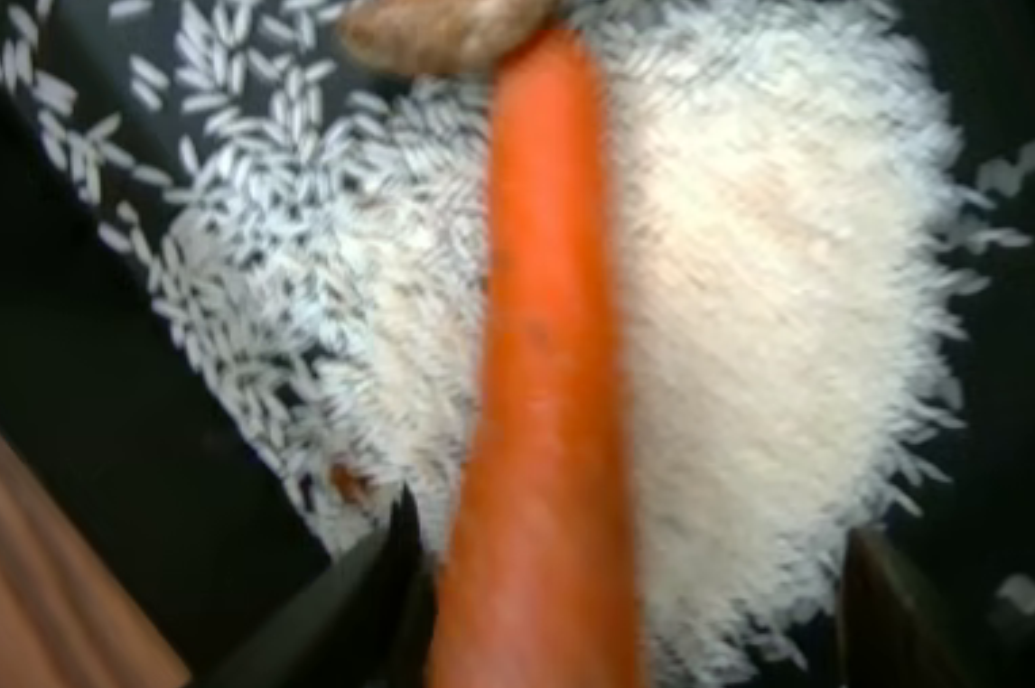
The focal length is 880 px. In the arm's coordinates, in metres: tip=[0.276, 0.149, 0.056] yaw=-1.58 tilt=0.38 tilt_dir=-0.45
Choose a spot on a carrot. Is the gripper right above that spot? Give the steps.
Carrot: pixel (540, 394)
Where the gripper would land: (568, 402)
Offset right in the picture ~ -0.007 m
Offset up in the picture ~ 0.011 m
Picture right, in the arm's axes = (cos(yaw), sin(yaw)) = (cos(-1.58), sin(-1.58)) = (-0.009, -1.000)
Picture up, in the arm's axes = (-sin(yaw), cos(yaw)) = (1.000, -0.009)
Move = offset right * picture right + offset up * picture up = -0.007 * (-0.009, -1.000) + 0.011 * (1.000, -0.009) = (0.011, 0.007) m
New position = tip + move = (0.276, 0.149) + (0.011, 0.007) = (0.287, 0.156) m
Length of the move = sqrt(0.011**2 + 0.007**2) = 0.013 m
Lined up (within 0.02 m)? 0.013 < 0.02, so yes
